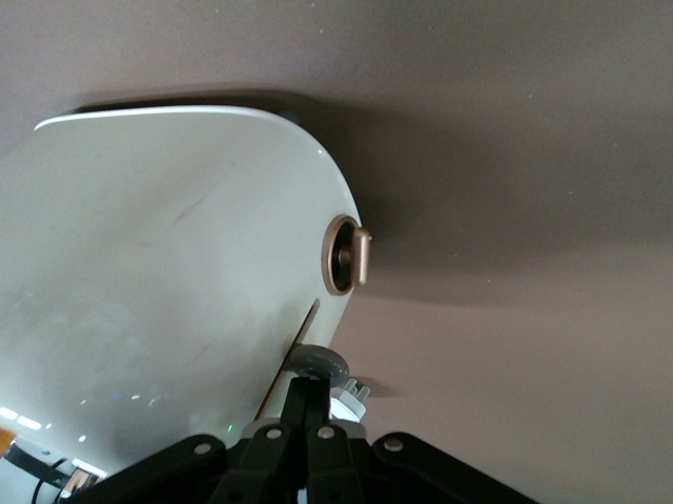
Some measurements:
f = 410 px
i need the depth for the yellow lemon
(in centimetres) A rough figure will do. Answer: not found
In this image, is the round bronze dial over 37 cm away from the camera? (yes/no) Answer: no
